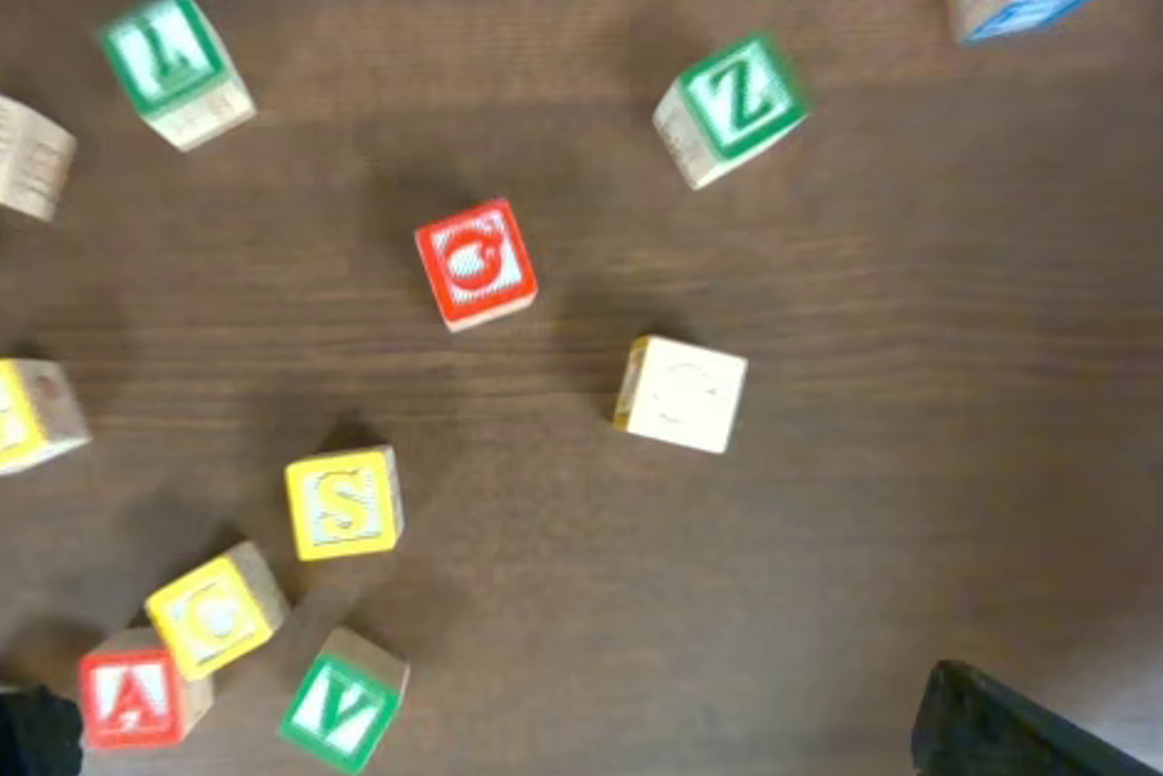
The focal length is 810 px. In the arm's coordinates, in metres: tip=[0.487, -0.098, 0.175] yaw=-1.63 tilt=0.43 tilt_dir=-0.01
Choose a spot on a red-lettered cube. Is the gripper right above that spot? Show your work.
Red-lettered cube: pixel (144, 705)
Where the gripper would land: (480, 527)
Gap right in the image: about -0.105 m
Gap up in the image: about -0.054 m
Image right, in the arm's axes = (cos(yaw), sin(yaw)) = (cos(-1.63), sin(-1.63)) = (-0.059, -0.998)
Image up, in the arm's axes = (-sin(yaw), cos(yaw)) = (0.998, -0.059)
Move = gap right * image right + gap up * image up = -0.105 * (-0.059, -0.998) + (-0.054) * (0.998, -0.059) = (-0.048, 0.108) m
New position = tip + move = (0.487, -0.098) + (-0.048, 0.108) = (0.439, 0.010) m
Distance to move = sqrt((-0.048)^2 + 0.108^2) = 0.118 m
Lined up (within 0.02 m)? 0.118 >= 0.02, so no
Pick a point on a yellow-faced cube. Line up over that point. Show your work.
Yellow-faced cube: pixel (349, 515)
Where the gripper would land: (480, 527)
Gap right in the image: about -0.040 m
Gap up in the image: about 0.007 m
Image right, in the arm's axes = (cos(yaw), sin(yaw)) = (cos(-1.63), sin(-1.63)) = (-0.059, -0.998)
Image up, in the arm's axes = (-sin(yaw), cos(yaw)) = (0.998, -0.059)
Move = gap right * image right + gap up * image up = -0.040 * (-0.059, -0.998) + 0.007 * (0.998, -0.059) = (0.009, 0.040) m
New position = tip + move = (0.487, -0.098) + (0.009, 0.040) = (0.496, -0.058) m
Distance to move = sqrt(0.009^2 + 0.040^2) = 0.041 m
Lined up before moving (within 0.02 m)? 0.041 >= 0.02, so no
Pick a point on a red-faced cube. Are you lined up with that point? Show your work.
Red-faced cube: pixel (467, 245)
Where the gripper would land: (480, 527)
Gap right in the image: about -0.004 m
Gap up in the image: about 0.090 m
Image right, in the arm's axes = (cos(yaw), sin(yaw)) = (cos(-1.63), sin(-1.63)) = (-0.059, -0.998)
Image up, in the arm's axes = (-sin(yaw), cos(yaw)) = (0.998, -0.059)
Move = gap right * image right + gap up * image up = -0.004 * (-0.059, -0.998) + 0.090 * (0.998, -0.059) = (0.090, -0.001) m
New position = tip + move = (0.487, -0.098) + (0.090, -0.001) = (0.577, -0.099) m
Distance to move = sqrt(0.090^2 + (-0.001)^2) = 0.090 m
Lined up (within 0.02 m)? 0.090 >= 0.02, so no
